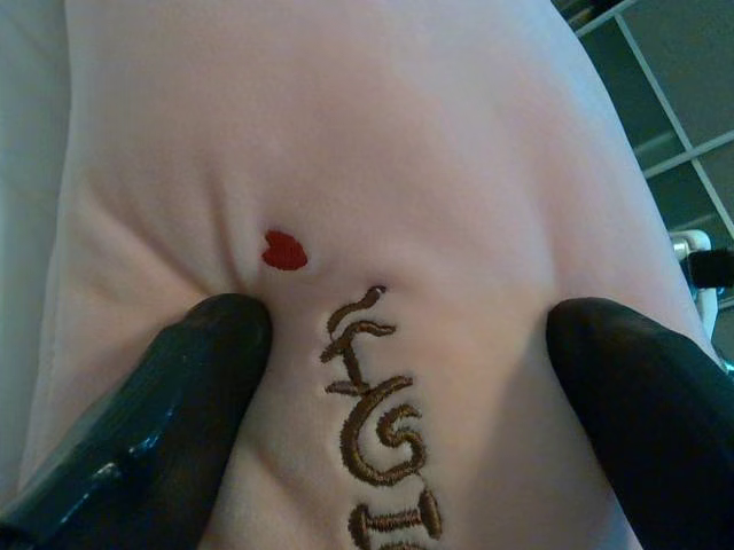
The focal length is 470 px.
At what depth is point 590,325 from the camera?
3.37 inches

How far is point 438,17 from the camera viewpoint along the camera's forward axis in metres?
0.100

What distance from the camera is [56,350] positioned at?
0.089 m

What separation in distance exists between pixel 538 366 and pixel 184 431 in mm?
65

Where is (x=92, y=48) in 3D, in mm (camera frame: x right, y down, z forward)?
(-60, -49, 98)

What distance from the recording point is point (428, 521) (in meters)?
0.076

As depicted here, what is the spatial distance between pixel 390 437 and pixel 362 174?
49 mm

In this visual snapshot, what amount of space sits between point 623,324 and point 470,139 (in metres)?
0.047

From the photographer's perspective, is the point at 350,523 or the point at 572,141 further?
the point at 572,141

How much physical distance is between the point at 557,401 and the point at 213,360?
0.063 metres

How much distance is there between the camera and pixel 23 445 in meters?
0.090

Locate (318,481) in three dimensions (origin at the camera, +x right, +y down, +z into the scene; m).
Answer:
(-0.009, 0.034, 0.078)

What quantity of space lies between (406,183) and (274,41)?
3.9 centimetres

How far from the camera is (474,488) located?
0.259 ft

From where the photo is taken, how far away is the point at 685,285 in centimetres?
11.6

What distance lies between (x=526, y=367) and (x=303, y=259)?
4.8 cm

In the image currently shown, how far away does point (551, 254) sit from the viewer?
0.333ft

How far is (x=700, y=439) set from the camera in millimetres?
60

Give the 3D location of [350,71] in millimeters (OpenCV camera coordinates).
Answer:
(-5, -41, 93)
